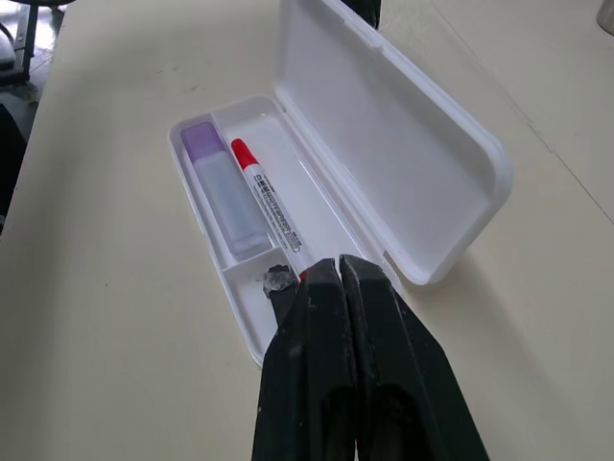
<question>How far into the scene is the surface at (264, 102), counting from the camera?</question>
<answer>Roughly 30.1 centimetres</answer>
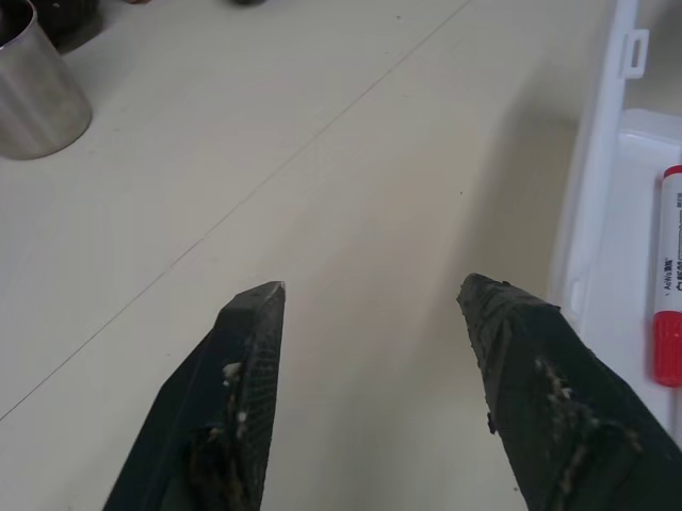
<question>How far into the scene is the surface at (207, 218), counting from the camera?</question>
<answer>Roughly 24.6 centimetres</answer>
